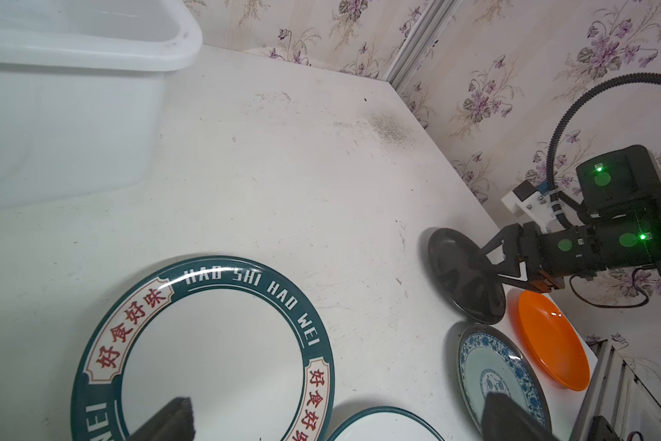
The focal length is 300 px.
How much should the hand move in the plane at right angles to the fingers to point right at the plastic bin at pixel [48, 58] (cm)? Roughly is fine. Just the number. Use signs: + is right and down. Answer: -14, -10
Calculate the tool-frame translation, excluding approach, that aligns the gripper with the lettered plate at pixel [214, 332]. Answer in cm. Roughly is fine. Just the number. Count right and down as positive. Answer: -10, 9
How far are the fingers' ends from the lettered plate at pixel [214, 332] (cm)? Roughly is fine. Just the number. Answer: 18
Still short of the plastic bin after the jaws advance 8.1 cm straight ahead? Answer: Yep.
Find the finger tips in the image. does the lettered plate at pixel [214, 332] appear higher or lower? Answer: Higher.
